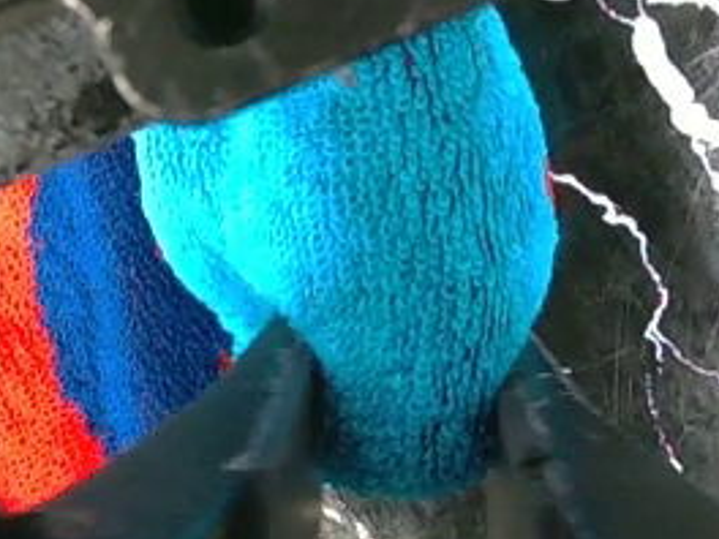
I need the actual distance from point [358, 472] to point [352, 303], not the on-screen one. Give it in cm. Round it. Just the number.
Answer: 2
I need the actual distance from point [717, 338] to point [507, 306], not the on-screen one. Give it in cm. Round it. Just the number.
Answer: 5
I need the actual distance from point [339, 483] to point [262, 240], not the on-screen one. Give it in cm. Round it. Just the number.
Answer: 3
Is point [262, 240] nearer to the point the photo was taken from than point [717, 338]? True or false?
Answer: true
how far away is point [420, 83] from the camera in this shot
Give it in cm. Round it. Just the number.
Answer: 11
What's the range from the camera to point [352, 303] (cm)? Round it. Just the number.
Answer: 11
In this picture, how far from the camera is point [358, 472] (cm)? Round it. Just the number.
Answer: 12
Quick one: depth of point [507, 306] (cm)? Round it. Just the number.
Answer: 11
